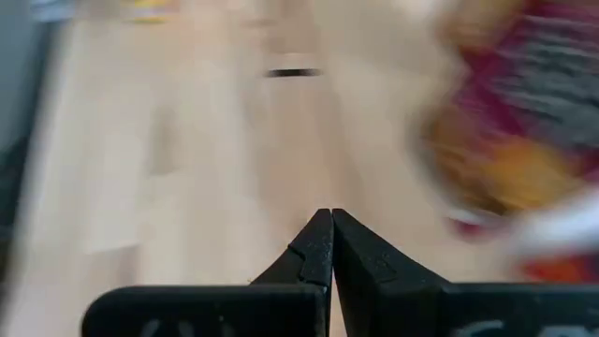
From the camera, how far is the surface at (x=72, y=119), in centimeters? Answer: 33.1 cm
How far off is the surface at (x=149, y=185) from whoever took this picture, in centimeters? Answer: 30.9 cm
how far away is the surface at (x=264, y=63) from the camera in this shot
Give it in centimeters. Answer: 41.8 cm
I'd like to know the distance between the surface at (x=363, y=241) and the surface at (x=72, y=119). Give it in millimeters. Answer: 379 mm
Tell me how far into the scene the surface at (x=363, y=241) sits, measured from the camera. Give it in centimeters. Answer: 7.8 cm
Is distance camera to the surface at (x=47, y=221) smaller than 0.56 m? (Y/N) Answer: Y
